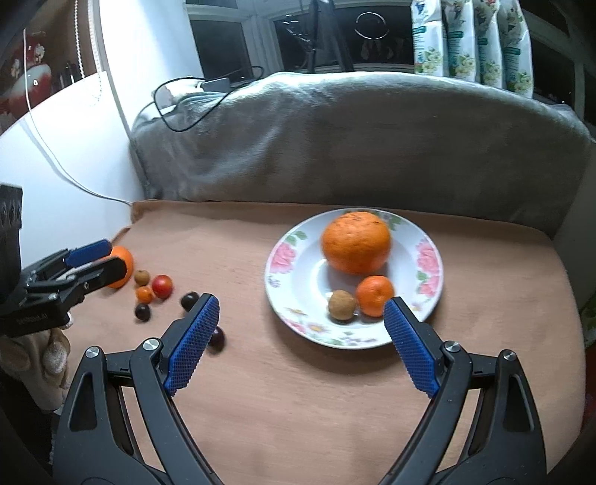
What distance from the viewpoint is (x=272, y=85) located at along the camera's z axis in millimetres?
241

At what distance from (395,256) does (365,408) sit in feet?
0.527

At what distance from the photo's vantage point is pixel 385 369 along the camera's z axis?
0.160m

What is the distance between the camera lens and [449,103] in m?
0.174

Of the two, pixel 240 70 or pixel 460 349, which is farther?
pixel 240 70

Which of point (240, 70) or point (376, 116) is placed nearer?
point (376, 116)

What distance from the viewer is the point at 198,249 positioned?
33.0cm

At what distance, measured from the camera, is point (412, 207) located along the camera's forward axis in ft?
0.904

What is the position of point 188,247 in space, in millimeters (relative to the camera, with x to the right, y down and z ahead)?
(-177, 19, 336)

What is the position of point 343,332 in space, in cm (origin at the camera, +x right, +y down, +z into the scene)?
(3.7, 8.1, 17.9)

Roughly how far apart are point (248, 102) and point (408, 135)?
0.667ft

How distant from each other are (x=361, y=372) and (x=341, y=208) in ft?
0.686

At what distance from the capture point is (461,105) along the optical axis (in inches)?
6.64

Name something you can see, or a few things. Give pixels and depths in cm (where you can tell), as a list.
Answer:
- grey blanket (335,137): 24.6 cm
- red tomato (162,286): 26.0 cm
- black cable (174,111)
- small mandarin (144,294): 26.1 cm
- flowered white plate (294,257): 25.7 cm
- brown longan (341,304): 19.3 cm

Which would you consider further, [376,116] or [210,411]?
[376,116]

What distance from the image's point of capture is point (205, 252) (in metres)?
0.321

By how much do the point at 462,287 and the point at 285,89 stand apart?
29.9cm

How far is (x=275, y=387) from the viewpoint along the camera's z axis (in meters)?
0.167
